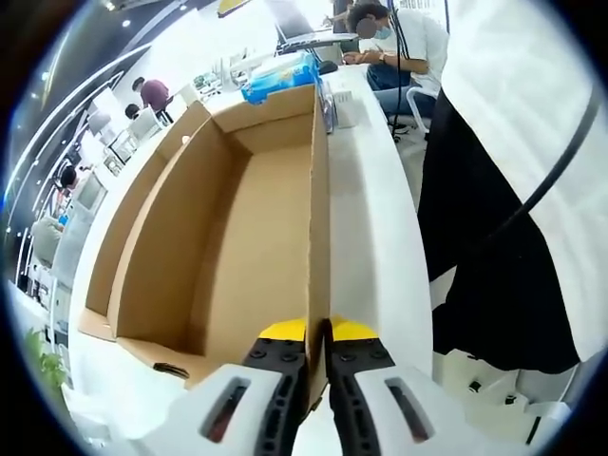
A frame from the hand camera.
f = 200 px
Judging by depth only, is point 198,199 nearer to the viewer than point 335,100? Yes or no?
yes

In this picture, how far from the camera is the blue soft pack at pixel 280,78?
about 7.9 inches

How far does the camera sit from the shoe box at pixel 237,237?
about 8.3 inches

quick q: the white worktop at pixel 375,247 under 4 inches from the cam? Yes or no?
no

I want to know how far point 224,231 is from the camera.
about 8.6 inches

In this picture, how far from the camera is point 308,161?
about 9.7 inches

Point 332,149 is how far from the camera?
about 10.1 inches

